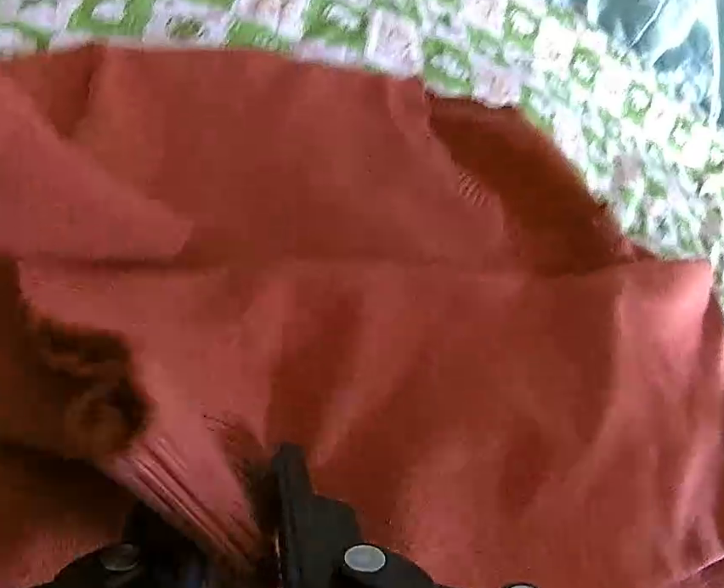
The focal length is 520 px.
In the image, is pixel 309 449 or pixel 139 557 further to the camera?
pixel 309 449

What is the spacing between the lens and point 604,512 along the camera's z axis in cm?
17.2

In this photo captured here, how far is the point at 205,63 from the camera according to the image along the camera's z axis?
0.210 metres

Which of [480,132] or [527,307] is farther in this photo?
[480,132]

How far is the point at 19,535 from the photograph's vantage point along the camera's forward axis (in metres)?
0.086

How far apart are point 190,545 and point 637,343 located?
227mm

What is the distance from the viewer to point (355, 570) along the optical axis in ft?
0.245

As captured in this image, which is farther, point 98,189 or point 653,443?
point 653,443

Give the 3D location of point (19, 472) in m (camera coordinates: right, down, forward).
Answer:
(-0.075, 0.040, 0.094)

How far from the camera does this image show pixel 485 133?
0.919 feet

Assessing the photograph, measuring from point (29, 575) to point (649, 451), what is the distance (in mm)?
232

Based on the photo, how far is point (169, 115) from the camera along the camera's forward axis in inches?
7.26

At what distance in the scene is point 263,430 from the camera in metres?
0.124

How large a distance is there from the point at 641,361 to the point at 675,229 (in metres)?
0.259

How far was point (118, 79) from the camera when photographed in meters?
0.177

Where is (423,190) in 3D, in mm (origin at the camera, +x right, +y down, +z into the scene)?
(29, -47, 236)

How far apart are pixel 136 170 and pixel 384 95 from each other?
14.6cm

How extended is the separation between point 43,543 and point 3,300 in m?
0.058

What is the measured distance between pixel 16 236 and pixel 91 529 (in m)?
0.073

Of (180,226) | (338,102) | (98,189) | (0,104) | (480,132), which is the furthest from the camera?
(480,132)

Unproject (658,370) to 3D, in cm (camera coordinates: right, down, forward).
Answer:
(15.3, 3.5, 23.5)

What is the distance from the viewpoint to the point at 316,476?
5.03 inches

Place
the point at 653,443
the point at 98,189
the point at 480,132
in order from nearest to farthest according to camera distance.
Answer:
1. the point at 98,189
2. the point at 653,443
3. the point at 480,132
